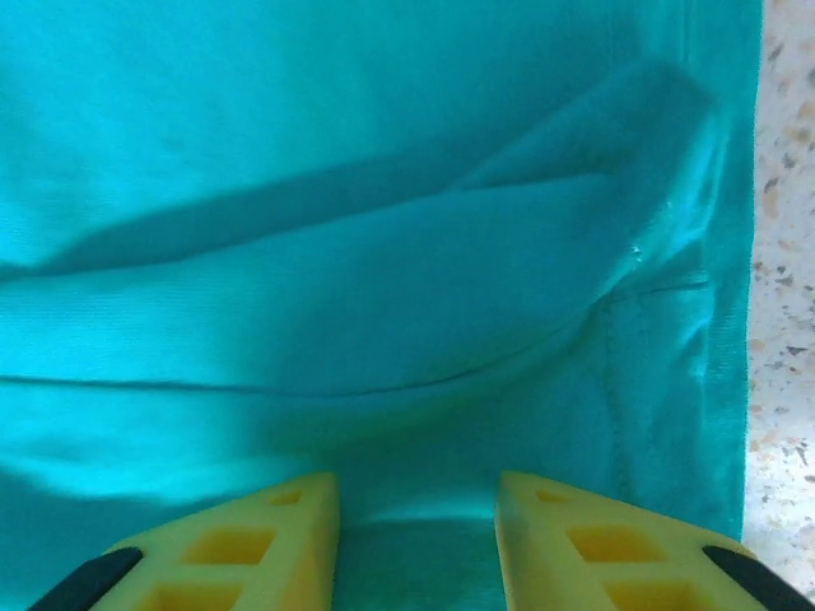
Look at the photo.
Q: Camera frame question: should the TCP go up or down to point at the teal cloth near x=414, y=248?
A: Up.
